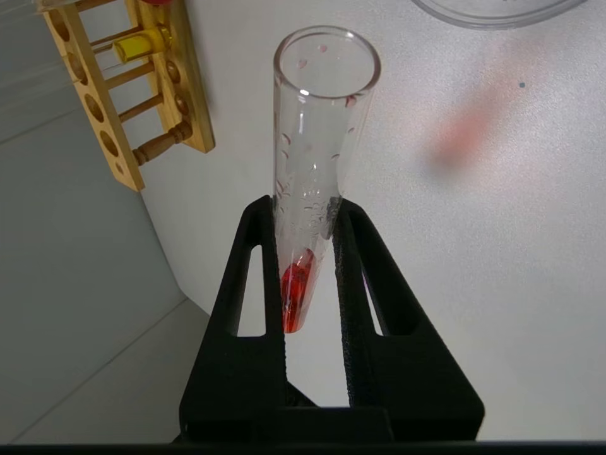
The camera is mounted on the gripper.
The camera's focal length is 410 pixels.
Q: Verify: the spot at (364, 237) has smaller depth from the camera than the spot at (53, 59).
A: Yes.
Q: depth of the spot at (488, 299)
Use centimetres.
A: 26.3 cm.
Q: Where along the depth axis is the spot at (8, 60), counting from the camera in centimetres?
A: 40.3 cm.
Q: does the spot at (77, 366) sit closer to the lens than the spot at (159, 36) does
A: No.
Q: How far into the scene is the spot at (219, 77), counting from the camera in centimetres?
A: 31.3 cm.
